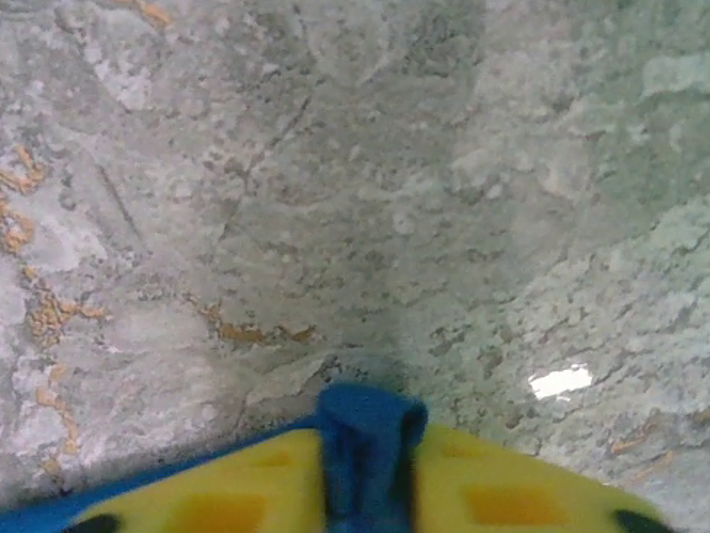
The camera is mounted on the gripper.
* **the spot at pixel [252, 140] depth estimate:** 8 cm.
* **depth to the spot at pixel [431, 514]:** 7 cm.
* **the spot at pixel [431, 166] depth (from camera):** 8 cm.
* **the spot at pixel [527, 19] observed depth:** 7 cm.
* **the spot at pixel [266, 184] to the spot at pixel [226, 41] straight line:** 2 cm.
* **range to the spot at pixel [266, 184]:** 8 cm.
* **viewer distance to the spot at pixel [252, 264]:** 8 cm.
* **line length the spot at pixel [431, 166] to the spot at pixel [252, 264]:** 3 cm.
